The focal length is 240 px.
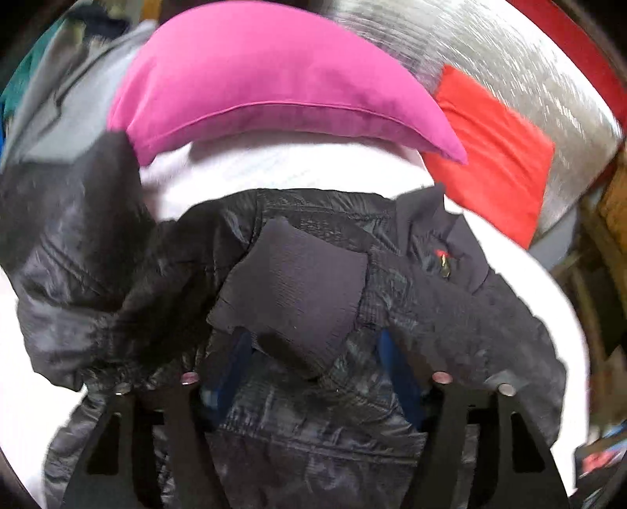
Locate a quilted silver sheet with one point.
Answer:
[489, 50]

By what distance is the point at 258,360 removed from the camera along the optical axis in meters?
0.131

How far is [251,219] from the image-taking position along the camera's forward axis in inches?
7.10

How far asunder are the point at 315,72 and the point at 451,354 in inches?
9.32

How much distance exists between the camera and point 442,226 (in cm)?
24.1

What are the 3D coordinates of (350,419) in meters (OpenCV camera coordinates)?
(0.022, 0.091, 0.123)

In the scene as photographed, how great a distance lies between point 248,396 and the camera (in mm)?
118

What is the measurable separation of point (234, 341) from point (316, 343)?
6.6 cm

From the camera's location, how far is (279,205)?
7.66 inches

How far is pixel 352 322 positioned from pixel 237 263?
0.086 meters

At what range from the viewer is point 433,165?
402 millimetres

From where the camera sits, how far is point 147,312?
0.108m

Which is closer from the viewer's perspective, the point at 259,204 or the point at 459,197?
the point at 259,204

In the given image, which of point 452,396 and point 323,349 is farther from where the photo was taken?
point 323,349

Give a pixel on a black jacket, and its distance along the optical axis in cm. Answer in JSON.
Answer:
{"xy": [451, 313], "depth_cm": 18.6}

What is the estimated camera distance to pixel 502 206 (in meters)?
0.387

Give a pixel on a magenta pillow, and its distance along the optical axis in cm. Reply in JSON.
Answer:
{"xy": [273, 90], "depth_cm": 12.6}

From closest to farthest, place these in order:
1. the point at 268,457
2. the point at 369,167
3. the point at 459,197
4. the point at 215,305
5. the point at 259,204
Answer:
the point at 268,457, the point at 215,305, the point at 259,204, the point at 369,167, the point at 459,197

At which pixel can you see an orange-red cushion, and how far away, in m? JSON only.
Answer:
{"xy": [493, 164], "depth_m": 0.375}

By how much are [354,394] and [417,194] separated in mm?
204

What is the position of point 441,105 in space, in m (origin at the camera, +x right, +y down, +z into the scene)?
(0.287, -0.362, 0.392)
